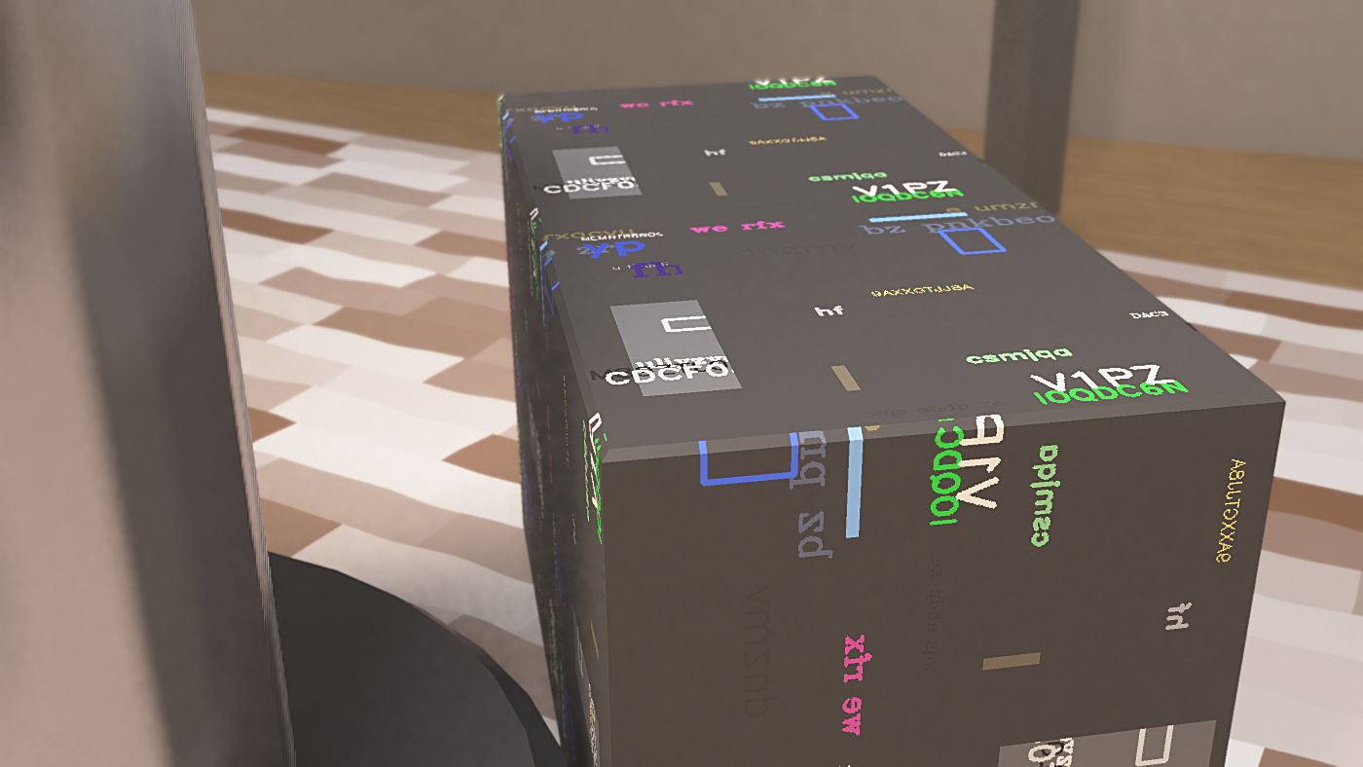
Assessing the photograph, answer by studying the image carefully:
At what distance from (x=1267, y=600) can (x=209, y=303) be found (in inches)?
7.39

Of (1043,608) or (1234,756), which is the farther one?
(1234,756)

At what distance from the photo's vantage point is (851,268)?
0.547ft

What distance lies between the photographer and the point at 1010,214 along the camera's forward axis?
0.183m

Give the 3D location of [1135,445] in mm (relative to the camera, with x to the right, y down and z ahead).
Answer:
(40, 5, 136)

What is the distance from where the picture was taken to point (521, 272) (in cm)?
21.5

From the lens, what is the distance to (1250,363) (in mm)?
334

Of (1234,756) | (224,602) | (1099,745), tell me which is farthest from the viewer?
(1234,756)

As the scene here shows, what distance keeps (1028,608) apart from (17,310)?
0.293 feet

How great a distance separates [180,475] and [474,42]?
10.671 ft

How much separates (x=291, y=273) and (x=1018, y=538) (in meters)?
0.287

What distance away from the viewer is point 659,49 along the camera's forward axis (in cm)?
313.3

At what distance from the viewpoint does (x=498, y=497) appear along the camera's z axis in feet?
0.925

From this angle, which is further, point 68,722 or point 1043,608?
point 1043,608

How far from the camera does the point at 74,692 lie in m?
0.111

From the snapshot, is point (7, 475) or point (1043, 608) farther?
point (1043, 608)

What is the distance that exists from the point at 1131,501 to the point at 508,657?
12.2cm

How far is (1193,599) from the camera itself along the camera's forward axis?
14.4 cm

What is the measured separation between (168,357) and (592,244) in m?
0.067

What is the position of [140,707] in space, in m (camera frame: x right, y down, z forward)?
(-0.041, 0.024, 0.116)

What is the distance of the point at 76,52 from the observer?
101 millimetres

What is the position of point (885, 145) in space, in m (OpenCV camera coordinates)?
(0.028, -0.033, 0.211)

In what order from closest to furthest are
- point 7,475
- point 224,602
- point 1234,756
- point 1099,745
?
1. point 7,475
2. point 224,602
3. point 1099,745
4. point 1234,756
